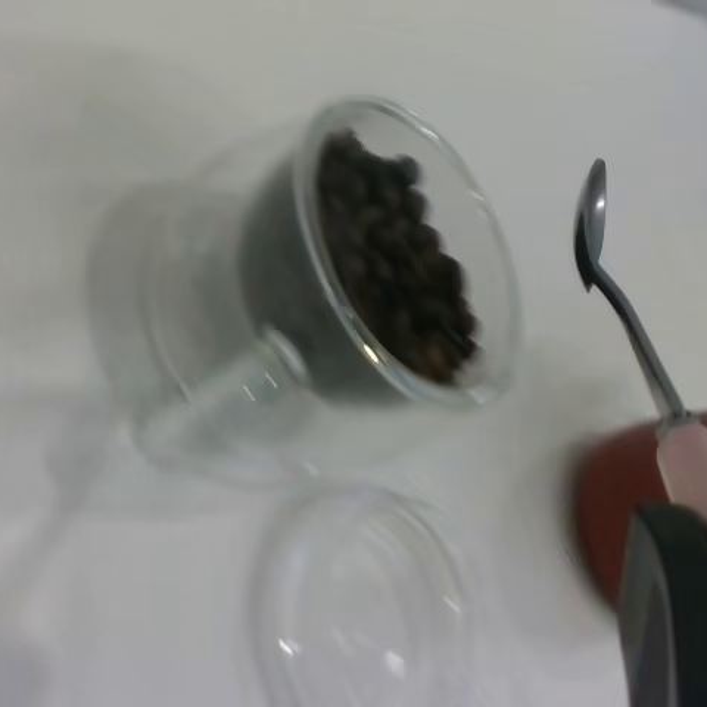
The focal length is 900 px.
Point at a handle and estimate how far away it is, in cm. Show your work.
Location: (229, 408)
Endpoints: (206, 381), (248, 439)
Size in pixels = √((248 - 206)² + (439 - 381)²) = 72 px
Real size ≈ 2.3 cm
Depth = focal length · real size / size in pixels = 900 · 2.3 / 72 = 28.8 cm
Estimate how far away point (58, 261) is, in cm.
25.3
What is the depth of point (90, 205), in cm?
26.7
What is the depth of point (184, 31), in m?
0.32
